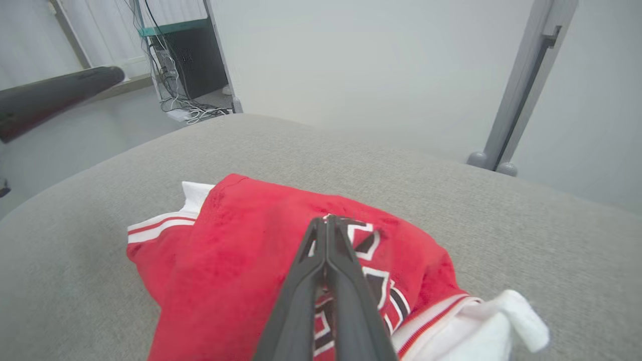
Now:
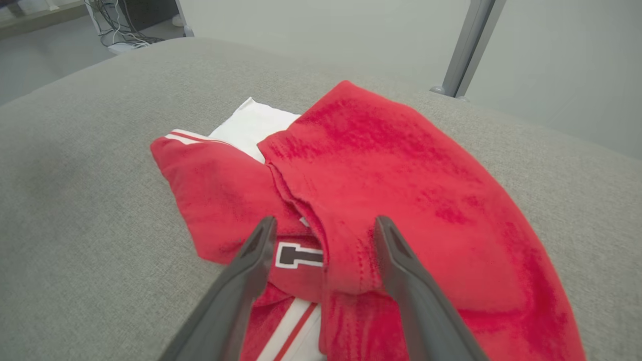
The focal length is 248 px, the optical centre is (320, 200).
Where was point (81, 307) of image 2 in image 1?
out of view
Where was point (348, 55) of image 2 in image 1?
[384, 122]
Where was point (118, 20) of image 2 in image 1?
[177, 90]
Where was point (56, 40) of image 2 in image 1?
[124, 106]
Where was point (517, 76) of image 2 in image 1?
[570, 142]
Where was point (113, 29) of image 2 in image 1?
[172, 97]
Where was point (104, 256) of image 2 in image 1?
out of view
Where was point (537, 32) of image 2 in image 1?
[588, 99]
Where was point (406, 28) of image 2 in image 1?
[443, 97]
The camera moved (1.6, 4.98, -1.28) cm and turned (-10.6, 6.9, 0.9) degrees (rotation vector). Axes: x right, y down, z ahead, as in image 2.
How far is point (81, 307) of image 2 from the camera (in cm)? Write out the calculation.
In image 1: out of view, so can't triangulate
Depth ≈ 15.7 cm
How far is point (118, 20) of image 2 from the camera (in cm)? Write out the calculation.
In image 1: (177, 90)
Lens distortion: too large to triangulate
Depth ≈ 152.6 cm
